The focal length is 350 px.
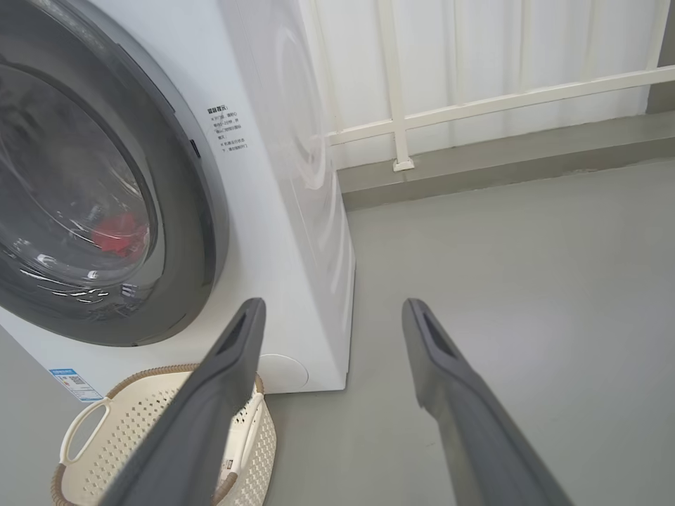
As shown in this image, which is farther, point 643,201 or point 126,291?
point 643,201

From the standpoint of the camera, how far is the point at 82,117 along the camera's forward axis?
14.16 inches

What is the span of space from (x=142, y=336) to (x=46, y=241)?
0.227 metres

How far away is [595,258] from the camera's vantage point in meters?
0.765

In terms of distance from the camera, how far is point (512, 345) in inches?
24.82

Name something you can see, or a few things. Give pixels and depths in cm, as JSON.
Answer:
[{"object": "white railing", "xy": [505, 99], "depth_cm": 111.0}]

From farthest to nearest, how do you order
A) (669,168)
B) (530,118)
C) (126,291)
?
1. (530,118)
2. (669,168)
3. (126,291)

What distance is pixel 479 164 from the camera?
1.134 m

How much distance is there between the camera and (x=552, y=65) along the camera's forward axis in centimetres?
107.0

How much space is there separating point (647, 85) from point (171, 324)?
149.5cm

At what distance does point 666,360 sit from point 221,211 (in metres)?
0.701

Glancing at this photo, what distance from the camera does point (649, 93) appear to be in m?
1.094

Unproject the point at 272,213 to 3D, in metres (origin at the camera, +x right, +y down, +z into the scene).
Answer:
(-0.080, -0.048, 0.417)

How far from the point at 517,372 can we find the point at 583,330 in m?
0.156

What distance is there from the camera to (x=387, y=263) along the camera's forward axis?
92.8 cm

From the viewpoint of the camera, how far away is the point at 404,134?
3.897 ft

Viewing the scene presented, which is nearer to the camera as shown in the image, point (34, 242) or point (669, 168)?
point (34, 242)

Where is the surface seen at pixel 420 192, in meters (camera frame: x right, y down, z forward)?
(0.280, -0.203, 1.174)
